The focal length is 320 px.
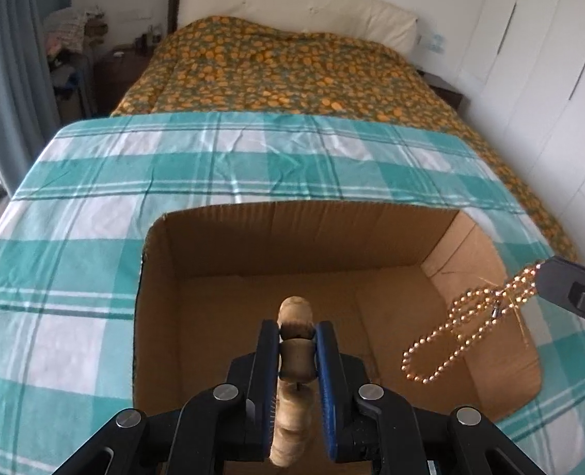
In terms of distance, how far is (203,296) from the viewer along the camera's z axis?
0.281m

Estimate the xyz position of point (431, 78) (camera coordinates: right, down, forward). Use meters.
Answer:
(1.135, -1.317, 2.207)

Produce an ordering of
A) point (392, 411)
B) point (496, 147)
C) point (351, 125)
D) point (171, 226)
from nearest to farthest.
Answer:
point (392, 411), point (171, 226), point (351, 125), point (496, 147)

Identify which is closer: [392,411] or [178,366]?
[392,411]

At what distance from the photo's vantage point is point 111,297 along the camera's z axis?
0.270m

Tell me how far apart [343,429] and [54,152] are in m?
0.577

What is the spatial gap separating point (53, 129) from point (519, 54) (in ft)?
10.024

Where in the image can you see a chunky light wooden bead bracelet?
(293, 404)

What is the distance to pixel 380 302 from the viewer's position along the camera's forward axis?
308mm

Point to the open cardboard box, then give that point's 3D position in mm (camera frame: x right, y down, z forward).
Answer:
[174,290], at (-104, 46, 265)

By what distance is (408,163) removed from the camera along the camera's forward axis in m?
0.521

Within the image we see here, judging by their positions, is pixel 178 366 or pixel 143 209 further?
pixel 143 209

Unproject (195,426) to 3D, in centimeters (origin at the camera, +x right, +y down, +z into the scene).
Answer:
(-2.3, 4.4, 6.2)

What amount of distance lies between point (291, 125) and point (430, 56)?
2.381 meters

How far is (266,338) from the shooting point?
0.344 ft

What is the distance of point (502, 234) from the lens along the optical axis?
16.93 inches

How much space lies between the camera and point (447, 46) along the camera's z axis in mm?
2097

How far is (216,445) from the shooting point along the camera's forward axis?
6.0cm

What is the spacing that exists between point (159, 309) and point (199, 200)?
0.191 m

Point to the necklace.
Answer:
(458, 339)
